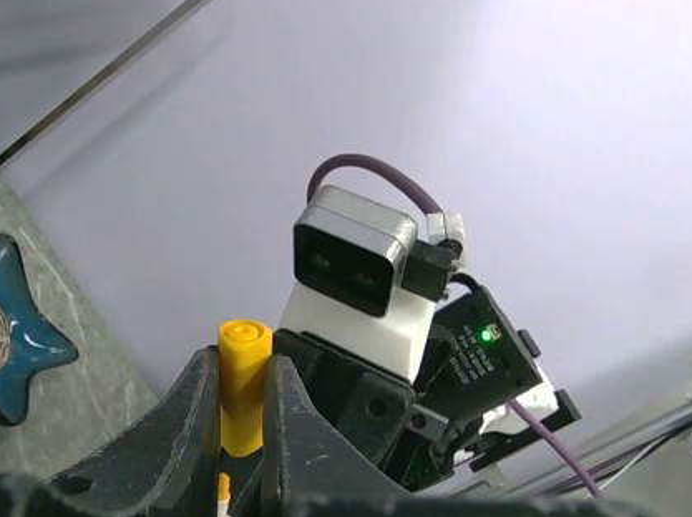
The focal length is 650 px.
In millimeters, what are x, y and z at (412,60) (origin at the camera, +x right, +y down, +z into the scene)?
(74, -225, 764)

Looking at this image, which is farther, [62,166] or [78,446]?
[62,166]

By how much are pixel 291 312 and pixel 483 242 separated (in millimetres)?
563

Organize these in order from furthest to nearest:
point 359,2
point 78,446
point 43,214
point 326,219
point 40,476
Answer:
point 43,214
point 359,2
point 78,446
point 40,476
point 326,219

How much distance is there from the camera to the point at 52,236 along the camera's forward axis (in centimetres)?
81.0

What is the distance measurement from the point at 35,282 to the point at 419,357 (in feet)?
1.839

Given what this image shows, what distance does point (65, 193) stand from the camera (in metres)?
0.800

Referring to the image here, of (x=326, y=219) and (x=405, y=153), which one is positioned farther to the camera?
(x=405, y=153)

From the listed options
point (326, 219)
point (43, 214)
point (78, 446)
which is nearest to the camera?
point (326, 219)

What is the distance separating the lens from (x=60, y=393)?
2.014 ft

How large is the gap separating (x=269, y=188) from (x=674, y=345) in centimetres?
51.7

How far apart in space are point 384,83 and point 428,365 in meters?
0.520

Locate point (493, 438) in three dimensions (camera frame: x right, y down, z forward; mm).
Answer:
(125, 154, 564)

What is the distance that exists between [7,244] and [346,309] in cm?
47.8

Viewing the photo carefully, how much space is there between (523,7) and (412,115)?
0.538 ft

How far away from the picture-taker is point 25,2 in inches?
30.14

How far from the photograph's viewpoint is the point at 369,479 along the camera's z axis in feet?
0.257

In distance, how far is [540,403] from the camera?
0.520 metres

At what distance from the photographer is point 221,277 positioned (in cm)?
81.2

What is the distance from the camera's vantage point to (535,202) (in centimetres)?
78.5

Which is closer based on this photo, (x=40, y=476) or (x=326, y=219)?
(x=326, y=219)

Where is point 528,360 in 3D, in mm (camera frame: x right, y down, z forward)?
(84, 48, 309)

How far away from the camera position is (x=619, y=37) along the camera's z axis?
0.754m
